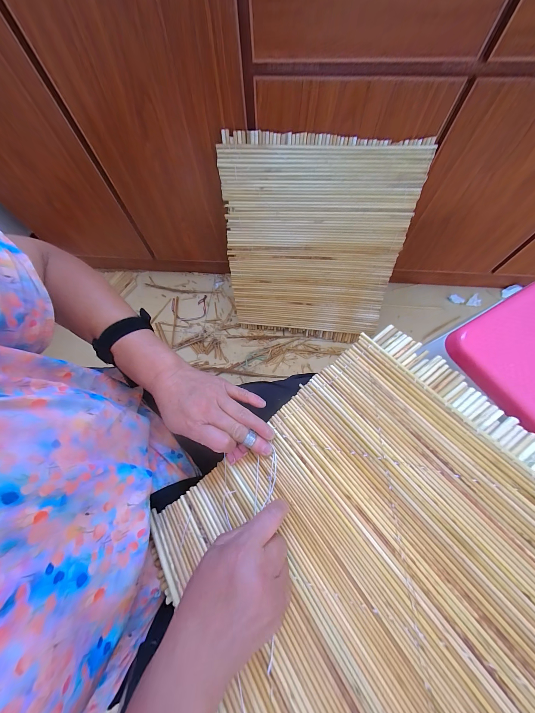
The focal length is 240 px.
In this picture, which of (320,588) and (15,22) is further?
(15,22)

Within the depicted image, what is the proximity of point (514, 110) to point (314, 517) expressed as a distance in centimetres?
80.9

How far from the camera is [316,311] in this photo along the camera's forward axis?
30.02 inches

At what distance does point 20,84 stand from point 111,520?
2.521ft

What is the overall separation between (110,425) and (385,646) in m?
0.31

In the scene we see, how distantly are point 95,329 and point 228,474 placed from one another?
0.787ft

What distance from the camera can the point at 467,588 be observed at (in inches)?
7.78

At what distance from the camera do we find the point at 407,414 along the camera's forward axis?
0.26m

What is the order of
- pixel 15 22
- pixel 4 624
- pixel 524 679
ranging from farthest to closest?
pixel 15 22 > pixel 524 679 > pixel 4 624

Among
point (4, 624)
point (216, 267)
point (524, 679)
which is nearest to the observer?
point (4, 624)

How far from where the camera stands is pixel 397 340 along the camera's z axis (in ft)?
0.97

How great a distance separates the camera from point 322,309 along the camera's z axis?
0.75 metres

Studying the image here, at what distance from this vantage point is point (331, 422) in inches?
10.91

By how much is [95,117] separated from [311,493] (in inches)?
31.03

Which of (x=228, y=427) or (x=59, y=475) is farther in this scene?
(x=228, y=427)

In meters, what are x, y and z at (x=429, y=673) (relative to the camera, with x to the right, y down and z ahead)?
(0.126, 0.247, 0.185)

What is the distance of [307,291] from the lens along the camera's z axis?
2.379ft

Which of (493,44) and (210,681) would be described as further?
(493,44)

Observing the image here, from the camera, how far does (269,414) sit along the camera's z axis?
29.9 cm

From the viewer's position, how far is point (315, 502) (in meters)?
0.25

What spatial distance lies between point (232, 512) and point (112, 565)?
0.12 m

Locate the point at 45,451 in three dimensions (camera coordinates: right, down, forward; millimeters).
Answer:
(-171, 73, 182)

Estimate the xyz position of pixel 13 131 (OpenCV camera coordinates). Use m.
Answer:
(-0.554, -0.493, 0.518)
